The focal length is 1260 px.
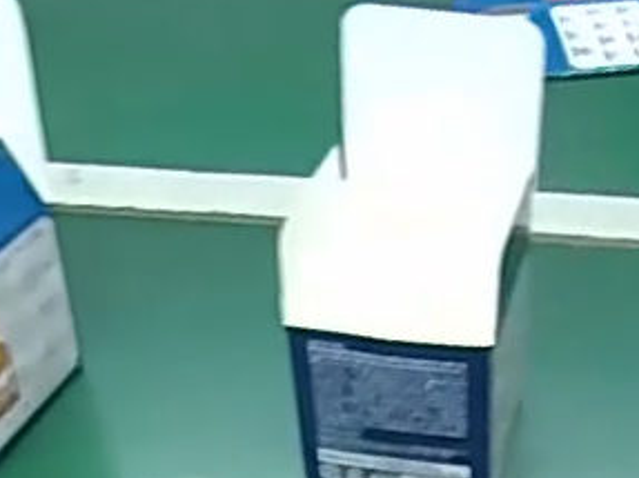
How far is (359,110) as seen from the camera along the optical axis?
19.71 inches

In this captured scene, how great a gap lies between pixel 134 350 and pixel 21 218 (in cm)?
30.7

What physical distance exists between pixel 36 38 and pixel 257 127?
133 mm

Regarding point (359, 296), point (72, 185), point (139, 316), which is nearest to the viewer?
point (359, 296)

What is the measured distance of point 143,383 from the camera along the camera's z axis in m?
0.86

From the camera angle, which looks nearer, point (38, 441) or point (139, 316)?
point (38, 441)

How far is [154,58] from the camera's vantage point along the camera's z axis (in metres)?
0.78

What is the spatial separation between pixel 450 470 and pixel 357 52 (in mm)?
170

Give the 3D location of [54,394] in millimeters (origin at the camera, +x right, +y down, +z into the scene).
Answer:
(-118, 71, 594)

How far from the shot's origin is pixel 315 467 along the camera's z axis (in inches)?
20.74

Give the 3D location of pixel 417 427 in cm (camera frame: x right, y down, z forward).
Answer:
(3.8, 7.5, 49.7)

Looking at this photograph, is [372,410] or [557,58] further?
[557,58]

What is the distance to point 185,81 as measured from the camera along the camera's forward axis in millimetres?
782

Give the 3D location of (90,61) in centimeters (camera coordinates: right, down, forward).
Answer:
(-13.0, -10.2, 76.9)

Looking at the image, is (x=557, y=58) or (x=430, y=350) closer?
(x=430, y=350)

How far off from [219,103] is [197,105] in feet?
0.04

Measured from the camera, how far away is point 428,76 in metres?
0.48

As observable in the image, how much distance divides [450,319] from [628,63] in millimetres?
377

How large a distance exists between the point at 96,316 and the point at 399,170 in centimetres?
40.6

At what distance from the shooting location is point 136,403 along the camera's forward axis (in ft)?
2.85

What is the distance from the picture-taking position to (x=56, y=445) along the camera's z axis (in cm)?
58.2

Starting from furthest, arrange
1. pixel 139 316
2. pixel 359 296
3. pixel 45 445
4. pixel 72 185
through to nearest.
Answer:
1. pixel 139 316
2. pixel 72 185
3. pixel 45 445
4. pixel 359 296

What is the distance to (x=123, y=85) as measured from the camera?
775 millimetres
